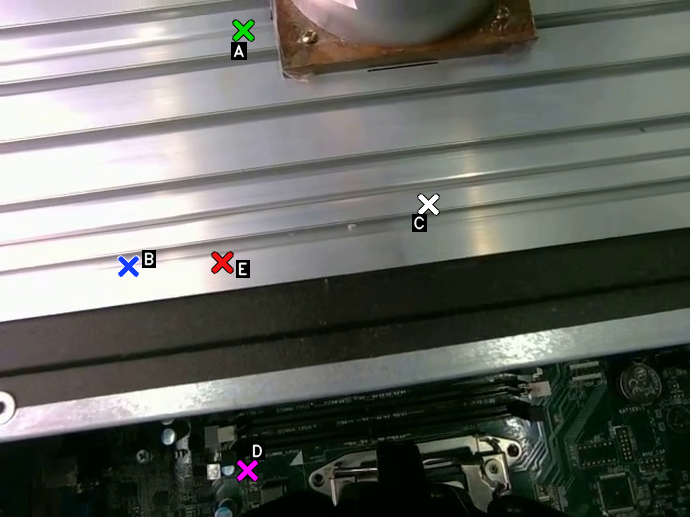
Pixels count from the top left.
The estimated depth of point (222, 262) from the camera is 25.2 centimetres.
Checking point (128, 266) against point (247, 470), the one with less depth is point (247, 470).
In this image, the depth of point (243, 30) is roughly 27.3 centimetres.
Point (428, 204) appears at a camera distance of 25.7 centimetres.
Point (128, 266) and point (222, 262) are 5.6 centimetres apart.
